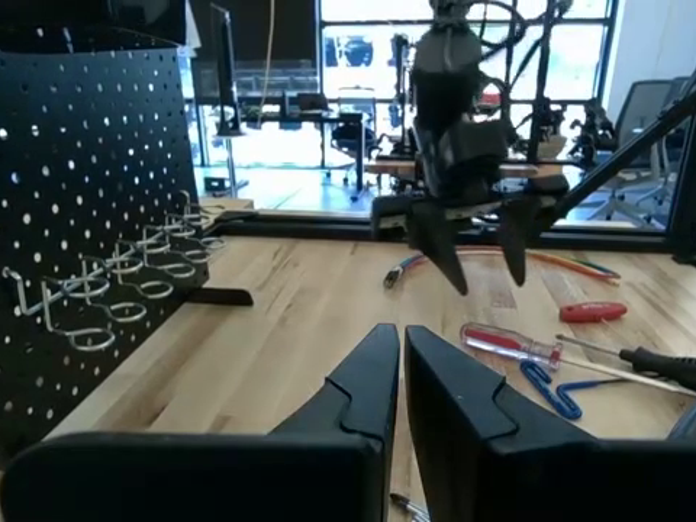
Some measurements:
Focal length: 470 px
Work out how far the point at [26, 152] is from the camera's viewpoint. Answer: I'd say 0.325 meters.
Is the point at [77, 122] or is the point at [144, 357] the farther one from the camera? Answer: The point at [144, 357], I'd say.
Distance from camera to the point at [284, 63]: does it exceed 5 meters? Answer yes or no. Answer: no
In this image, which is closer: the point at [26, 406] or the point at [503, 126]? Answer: The point at [26, 406] is closer to the camera.
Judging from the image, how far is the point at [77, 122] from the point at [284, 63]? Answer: They're about 3.252 meters apart.
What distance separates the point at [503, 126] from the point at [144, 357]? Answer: About 0.402 meters, straight-line.
